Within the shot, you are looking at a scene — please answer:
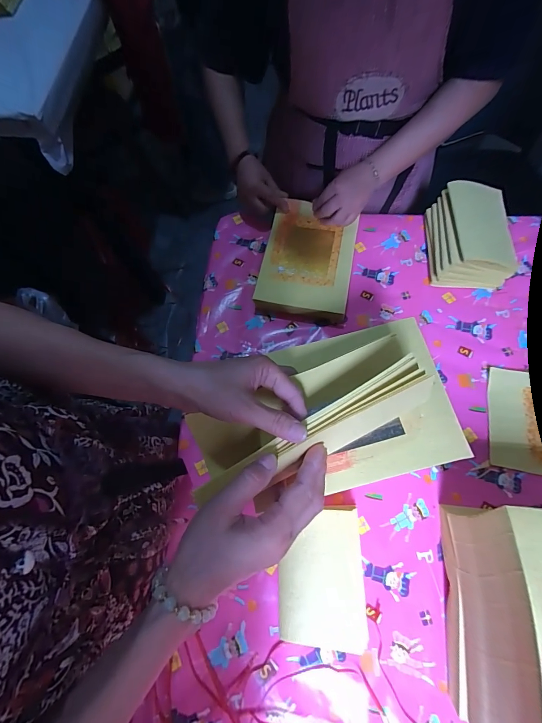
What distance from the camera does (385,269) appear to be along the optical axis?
2.120ft

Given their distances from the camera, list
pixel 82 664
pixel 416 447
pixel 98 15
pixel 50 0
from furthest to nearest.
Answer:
1. pixel 98 15
2. pixel 50 0
3. pixel 416 447
4. pixel 82 664

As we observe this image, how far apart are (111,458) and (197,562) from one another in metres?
0.187

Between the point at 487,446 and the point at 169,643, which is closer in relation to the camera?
the point at 169,643

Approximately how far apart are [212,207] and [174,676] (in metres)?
1.788

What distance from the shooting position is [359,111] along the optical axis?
56.2 centimetres

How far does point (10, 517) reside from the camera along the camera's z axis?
205 mm

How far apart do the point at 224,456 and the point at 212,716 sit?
36.9 cm

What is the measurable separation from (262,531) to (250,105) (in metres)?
0.757

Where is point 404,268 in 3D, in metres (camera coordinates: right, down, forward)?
(0.254, -0.177, 0.648)

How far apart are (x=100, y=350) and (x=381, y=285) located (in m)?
0.508

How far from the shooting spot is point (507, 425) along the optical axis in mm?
536

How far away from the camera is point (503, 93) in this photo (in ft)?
3.261

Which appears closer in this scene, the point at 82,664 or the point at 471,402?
the point at 82,664

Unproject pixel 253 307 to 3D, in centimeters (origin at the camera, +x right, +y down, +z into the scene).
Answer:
(-3.3, -10.1, 63.4)

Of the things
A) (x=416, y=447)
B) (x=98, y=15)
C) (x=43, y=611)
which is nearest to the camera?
(x=43, y=611)

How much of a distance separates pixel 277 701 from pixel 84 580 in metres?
0.352

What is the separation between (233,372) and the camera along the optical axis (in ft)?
0.960

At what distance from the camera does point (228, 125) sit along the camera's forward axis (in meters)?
0.727

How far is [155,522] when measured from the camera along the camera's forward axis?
0.386 m

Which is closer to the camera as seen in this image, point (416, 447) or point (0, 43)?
point (416, 447)

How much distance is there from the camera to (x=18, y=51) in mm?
946

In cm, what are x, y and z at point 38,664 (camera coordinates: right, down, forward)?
(-14.8, 19.3, 21.7)
